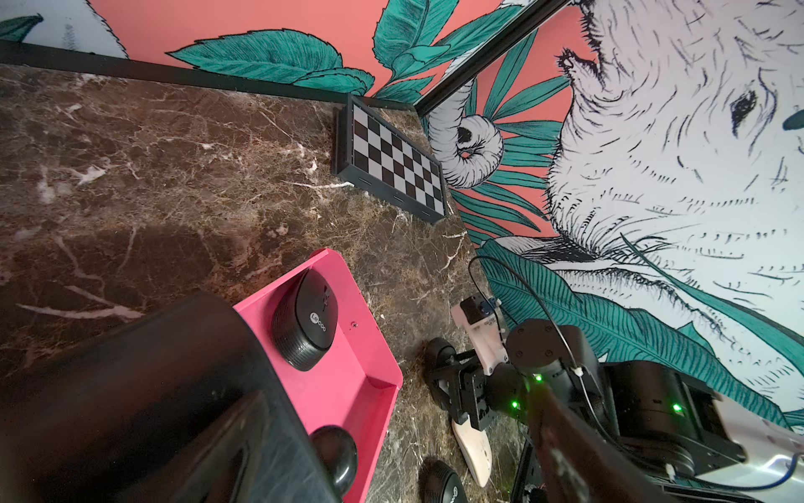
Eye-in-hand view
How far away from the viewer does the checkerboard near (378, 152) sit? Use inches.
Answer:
18.0
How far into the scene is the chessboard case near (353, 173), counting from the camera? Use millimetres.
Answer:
417
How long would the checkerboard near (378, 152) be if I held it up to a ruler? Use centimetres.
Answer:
24.4
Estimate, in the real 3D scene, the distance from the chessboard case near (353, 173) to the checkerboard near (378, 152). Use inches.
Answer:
2.6
